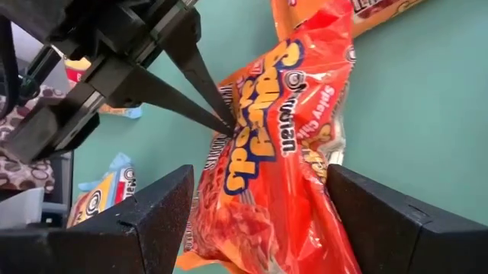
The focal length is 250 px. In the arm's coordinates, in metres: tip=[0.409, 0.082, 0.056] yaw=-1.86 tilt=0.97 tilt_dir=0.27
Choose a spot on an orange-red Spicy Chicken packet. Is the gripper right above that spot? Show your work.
Orange-red Spicy Chicken packet: at (264, 228)
Going straight down, the gripper lands at: (267, 179)
Error right in the image ≈ -0.003 m
Error up in the image ≈ -0.021 m
Image right, in the arm's axes = (cos(yaw), sin(yaw)) = (cos(-1.86), sin(-1.86)) = (-0.285, -0.958)
Image up, in the arm's axes = (-sin(yaw), cos(yaw)) = (0.958, -0.285)
Move = error right * image right + error up * image up = -0.003 * (-0.285, -0.958) + (-0.021) * (0.958, -0.285) = (-0.019, 0.009) m
Target = tip + move = (0.409, 0.082) + (-0.019, 0.009) = (0.390, 0.091) m
Length of the move = sqrt((-0.019)^2 + 0.009^2) = 0.021 m
Lined up (within 0.02 m)? 0.021 >= 0.02, so no
